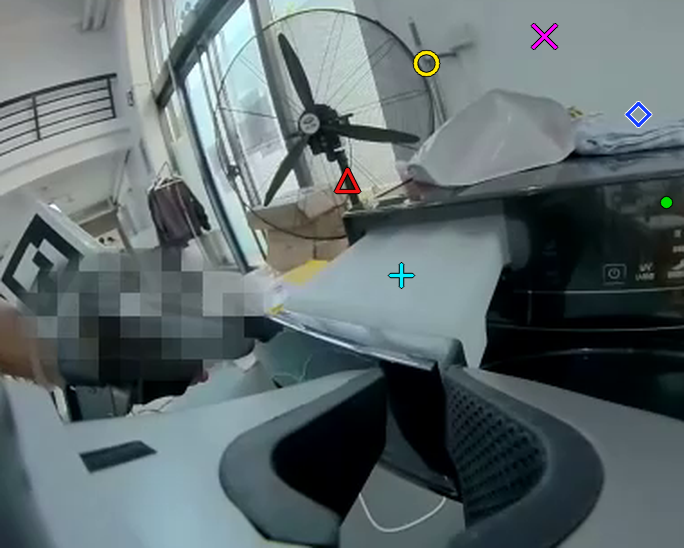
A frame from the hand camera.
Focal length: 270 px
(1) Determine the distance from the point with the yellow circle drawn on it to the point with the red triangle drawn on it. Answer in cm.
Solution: 50.6 cm
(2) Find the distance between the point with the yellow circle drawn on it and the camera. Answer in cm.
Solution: 72.5 cm
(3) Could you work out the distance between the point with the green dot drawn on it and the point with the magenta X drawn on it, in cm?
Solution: 82.3 cm
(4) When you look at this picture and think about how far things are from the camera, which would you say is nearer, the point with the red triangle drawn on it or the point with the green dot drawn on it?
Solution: the point with the green dot drawn on it
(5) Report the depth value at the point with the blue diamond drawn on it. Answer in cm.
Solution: 38.7 cm
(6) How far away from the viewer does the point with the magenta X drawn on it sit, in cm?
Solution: 46.0 cm
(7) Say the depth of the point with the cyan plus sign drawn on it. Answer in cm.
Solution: 19.2 cm
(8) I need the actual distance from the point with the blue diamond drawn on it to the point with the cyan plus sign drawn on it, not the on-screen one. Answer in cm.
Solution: 92.3 cm
